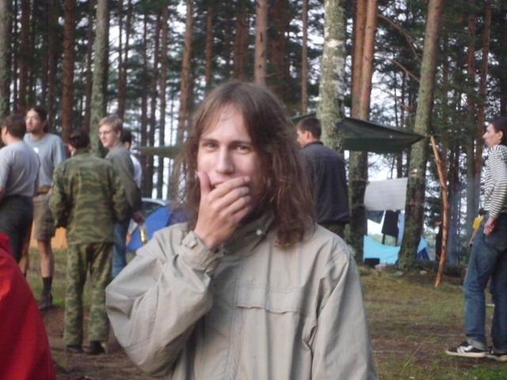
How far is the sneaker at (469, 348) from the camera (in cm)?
1010.0
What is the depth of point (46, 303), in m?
12.250
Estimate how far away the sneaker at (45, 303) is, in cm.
1230.0
